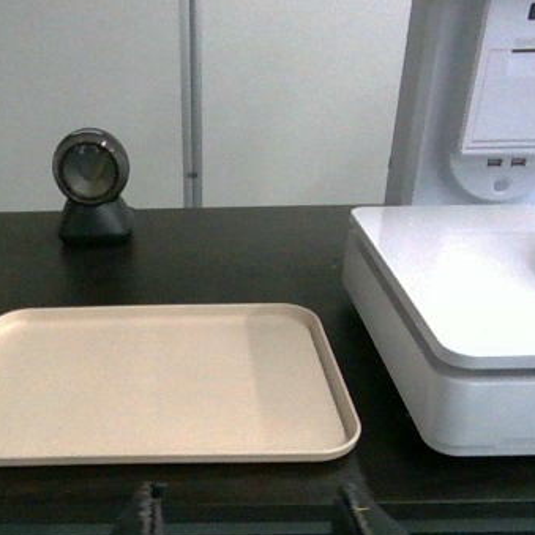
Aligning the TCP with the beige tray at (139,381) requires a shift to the left.
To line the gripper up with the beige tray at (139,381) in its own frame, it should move 45 millimetres to the left and 211 millimetres down.
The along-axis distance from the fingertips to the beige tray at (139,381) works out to 358 millimetres.
